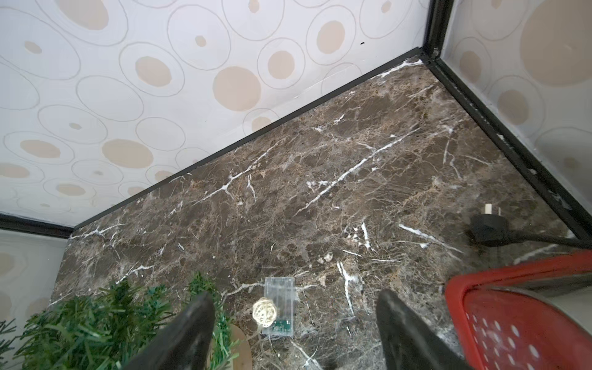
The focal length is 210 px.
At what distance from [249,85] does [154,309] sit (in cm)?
41.5

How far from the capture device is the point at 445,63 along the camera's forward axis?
46.8 cm

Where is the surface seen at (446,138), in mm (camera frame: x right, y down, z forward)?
(258, -72, 352)

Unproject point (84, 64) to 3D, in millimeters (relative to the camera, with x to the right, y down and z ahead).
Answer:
(-368, -195, 360)

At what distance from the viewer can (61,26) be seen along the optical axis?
1.034ft

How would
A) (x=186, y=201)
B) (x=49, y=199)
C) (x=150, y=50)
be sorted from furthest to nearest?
(x=49, y=199), (x=186, y=201), (x=150, y=50)

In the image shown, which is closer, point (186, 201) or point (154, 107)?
point (154, 107)

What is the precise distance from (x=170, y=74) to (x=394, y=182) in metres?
0.468

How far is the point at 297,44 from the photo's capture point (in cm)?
41.7

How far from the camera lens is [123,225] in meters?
0.586

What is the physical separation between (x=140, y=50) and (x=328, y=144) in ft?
1.246

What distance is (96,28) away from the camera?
0.327 meters

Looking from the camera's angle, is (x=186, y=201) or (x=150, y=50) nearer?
(x=150, y=50)

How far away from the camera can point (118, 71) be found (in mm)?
384

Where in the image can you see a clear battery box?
(278, 288)

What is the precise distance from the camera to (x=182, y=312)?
0.248ft

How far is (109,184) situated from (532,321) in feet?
2.770

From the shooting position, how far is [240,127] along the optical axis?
55.0 cm
